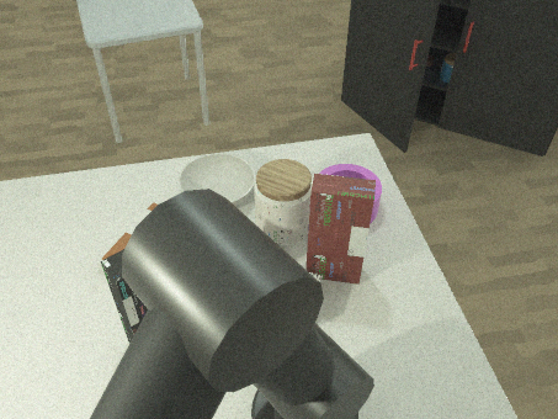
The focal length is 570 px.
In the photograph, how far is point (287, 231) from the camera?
0.871 m

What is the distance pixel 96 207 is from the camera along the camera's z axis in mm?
959

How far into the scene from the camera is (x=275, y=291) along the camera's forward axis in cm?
34.0

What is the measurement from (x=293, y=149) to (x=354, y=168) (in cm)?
15.3

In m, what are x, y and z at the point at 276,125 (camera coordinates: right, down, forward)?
(-0.011, -0.367, 2.508)

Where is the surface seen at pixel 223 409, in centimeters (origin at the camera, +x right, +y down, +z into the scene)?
(-7.0, 25.2, 70.5)

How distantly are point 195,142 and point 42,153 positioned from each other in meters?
0.629

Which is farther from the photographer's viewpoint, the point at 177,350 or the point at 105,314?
the point at 105,314

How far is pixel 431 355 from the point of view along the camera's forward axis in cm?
76.3

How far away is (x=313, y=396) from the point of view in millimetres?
549

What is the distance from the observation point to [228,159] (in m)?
0.999

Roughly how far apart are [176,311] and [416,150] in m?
2.152

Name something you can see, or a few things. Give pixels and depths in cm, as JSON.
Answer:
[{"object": "box", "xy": [339, 226], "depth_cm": 76.7}, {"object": "bowl", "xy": [219, 176], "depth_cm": 100.4}, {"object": "jar", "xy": [283, 200], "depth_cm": 82.9}]

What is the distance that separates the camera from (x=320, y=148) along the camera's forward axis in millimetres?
1074

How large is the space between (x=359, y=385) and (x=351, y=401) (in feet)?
0.090

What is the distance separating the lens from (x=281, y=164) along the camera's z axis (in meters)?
0.869
